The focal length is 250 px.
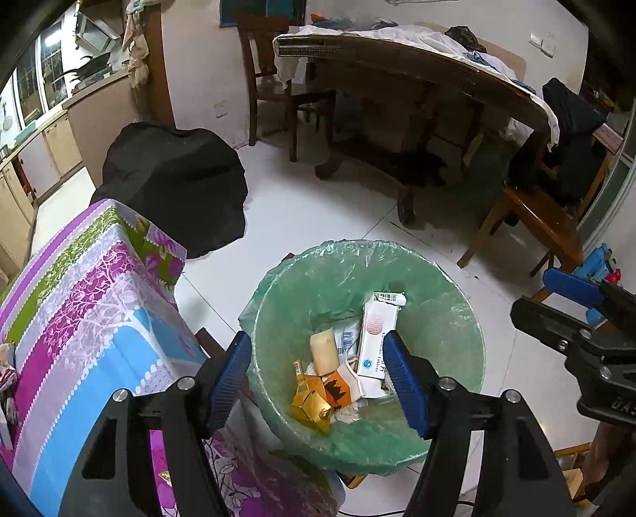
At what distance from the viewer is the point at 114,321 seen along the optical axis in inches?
6.97

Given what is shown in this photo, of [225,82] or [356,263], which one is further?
[225,82]

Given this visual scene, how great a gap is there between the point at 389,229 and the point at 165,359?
39.07 inches

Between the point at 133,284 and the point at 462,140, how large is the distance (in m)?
1.727

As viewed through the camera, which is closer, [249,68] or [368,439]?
[368,439]

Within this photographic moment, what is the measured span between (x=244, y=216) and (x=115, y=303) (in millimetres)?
894

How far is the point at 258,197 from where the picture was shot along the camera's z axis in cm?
111.9

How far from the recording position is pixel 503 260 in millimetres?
956

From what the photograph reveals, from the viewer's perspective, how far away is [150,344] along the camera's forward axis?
171 mm

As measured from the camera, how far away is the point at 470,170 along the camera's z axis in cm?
110.3

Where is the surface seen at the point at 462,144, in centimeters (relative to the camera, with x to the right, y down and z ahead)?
(93.2, -81.8, 121.4)

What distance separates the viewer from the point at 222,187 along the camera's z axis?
1.027 metres

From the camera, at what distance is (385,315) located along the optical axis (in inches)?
11.93

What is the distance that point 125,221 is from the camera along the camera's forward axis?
33.2 cm

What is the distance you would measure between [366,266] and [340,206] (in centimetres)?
85.6

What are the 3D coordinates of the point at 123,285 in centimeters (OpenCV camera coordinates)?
(-20.8, 1.5, 20.2)

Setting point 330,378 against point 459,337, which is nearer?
point 459,337
